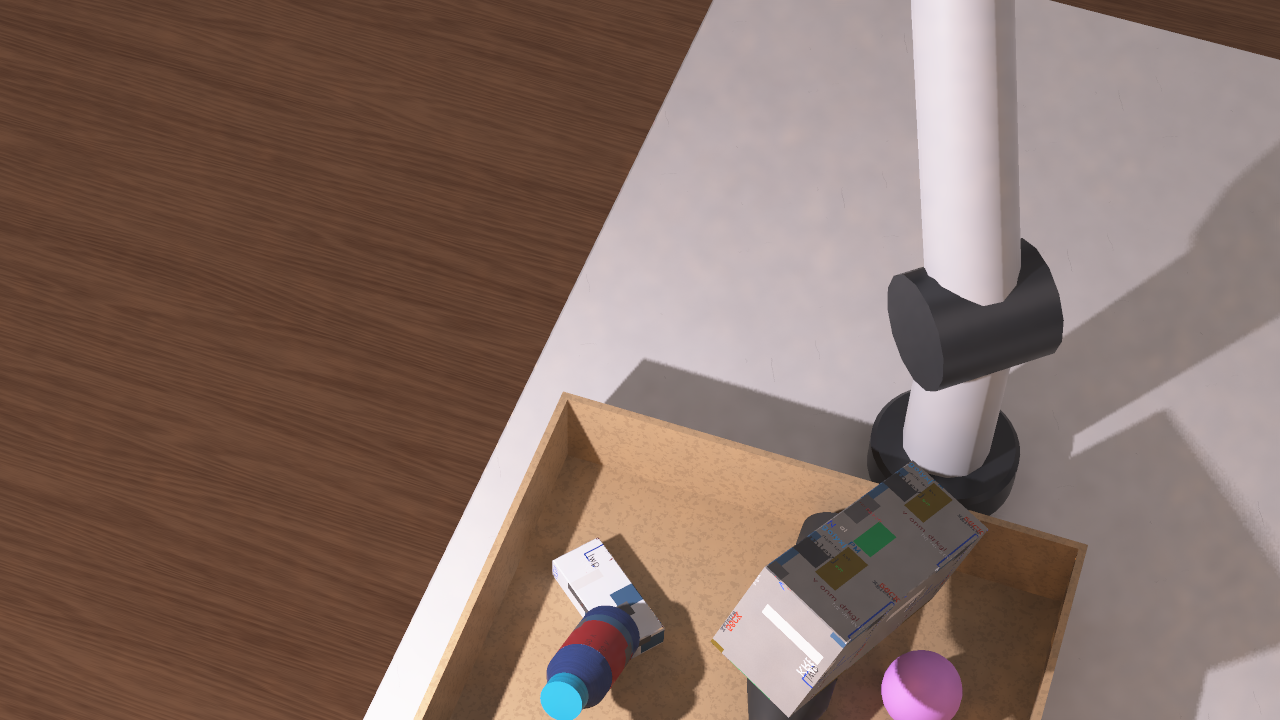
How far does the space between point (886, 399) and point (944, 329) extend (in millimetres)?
248

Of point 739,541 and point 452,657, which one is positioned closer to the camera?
point 452,657

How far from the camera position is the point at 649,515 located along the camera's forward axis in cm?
177.2

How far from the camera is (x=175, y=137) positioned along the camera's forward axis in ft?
10.344

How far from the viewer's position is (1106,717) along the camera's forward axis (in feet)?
5.513

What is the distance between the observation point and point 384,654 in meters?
2.676

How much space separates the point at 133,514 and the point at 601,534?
117.2 cm

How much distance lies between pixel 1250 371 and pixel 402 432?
126.2 centimetres

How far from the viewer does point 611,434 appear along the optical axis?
5.785 ft

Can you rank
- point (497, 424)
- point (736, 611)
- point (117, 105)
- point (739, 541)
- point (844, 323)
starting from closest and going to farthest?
point (736, 611), point (739, 541), point (844, 323), point (497, 424), point (117, 105)

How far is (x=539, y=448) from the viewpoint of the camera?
1.719 metres

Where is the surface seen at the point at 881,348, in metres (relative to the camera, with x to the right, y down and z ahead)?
(0.193, -0.009, 1.879)

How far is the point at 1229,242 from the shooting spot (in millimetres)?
1957

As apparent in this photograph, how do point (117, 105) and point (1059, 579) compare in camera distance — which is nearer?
point (1059, 579)

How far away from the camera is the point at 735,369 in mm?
1863

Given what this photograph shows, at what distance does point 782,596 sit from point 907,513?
0.485 ft

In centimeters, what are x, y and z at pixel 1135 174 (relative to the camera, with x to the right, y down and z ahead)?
(42.2, -15.8, 200.1)

